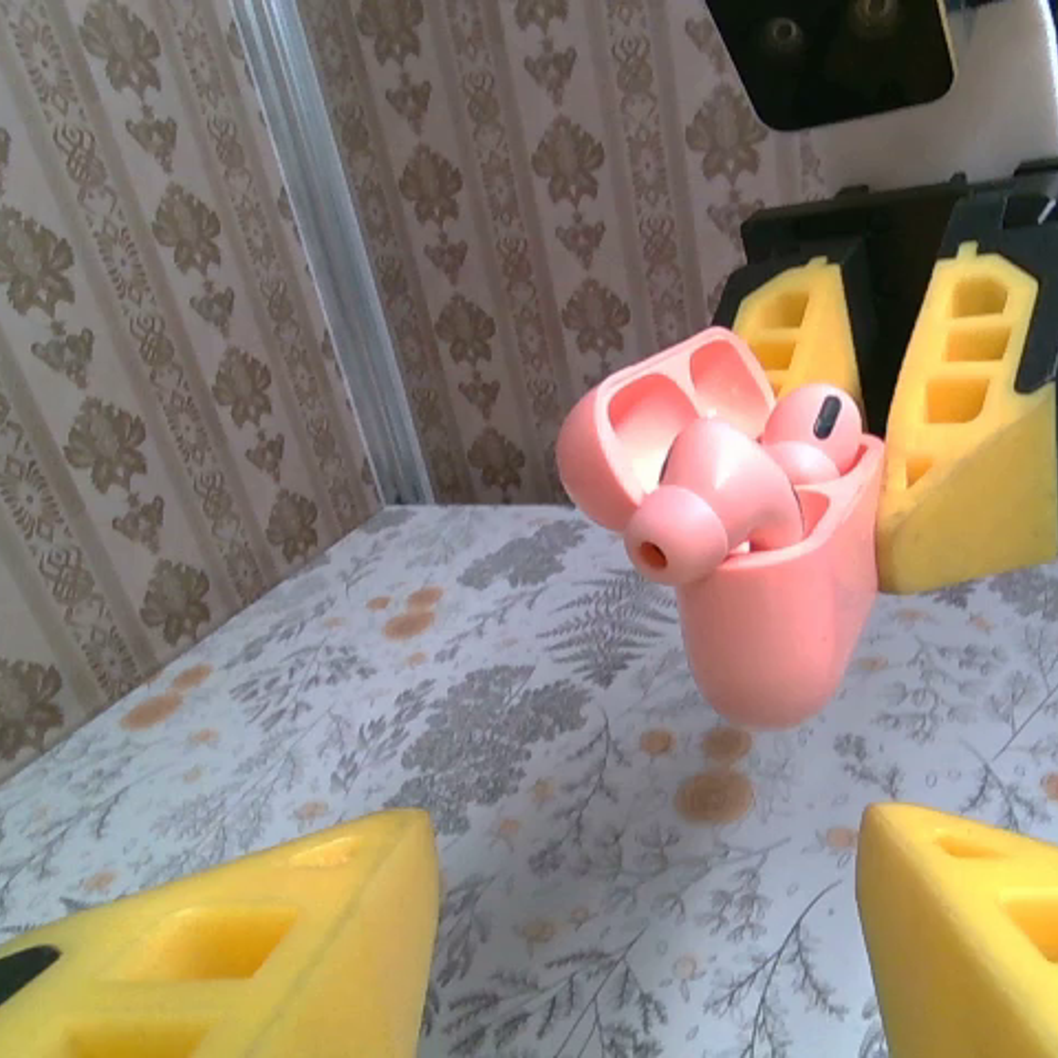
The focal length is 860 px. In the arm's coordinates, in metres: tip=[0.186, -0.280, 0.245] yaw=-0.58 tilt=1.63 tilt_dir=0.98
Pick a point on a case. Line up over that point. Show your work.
Case: pixel (776, 629)
Where the gripper would land: below the image
Gap right in the image ≈ 0.019 m
Gap up in the image ≈ 0.021 m
Image right, in the arm's axes = (cos(yaw), sin(yaw)) = (cos(-0.58), sin(-0.58)) = (0.836, -0.548)
Image up, in the arm's axes = (-sin(yaw), cos(yaw)) = (0.548, 0.836)
Move = gap right × image right + gap up × image up = 0.019 × (0.836, -0.548) + 0.021 × (0.548, 0.836) = (0.027, 0.007) m
Target = tip + move = (0.186, -0.280) + (0.027, 0.007) = (0.213, -0.273) m
Distance to move = √(0.027² + 0.007²) = 0.028 m
Lined up before the move (within 0.02 m)? 0.028 ≥ 0.02, so no
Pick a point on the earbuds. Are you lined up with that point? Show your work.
Earbuds: pixel (695, 505)
Where the gripper would land: below the image
Gap right in the image ≈ 0.011 m
Gap up in the image ≈ 0.018 m
Image right, in the arm's axes = (cos(yaw), sin(yaw)) = (cos(-0.58), sin(-0.58)) = (0.836, -0.548)
Image up, in the arm's axes = (-sin(yaw), cos(yaw)) = (0.548, 0.836)
Move = gap right × image right + gap up × image up = 0.011 × (0.836, -0.548) + 0.018 × (0.548, 0.836) = (0.019, 0.009) m
Target = tip + move = (0.186, -0.280) + (0.019, 0.009) = (0.205, -0.271) m
Distance to move = √(0.019² + 0.009²) = 0.021 m
Lined up (within 0.02 m)? 0.021 ≥ 0.02, so no
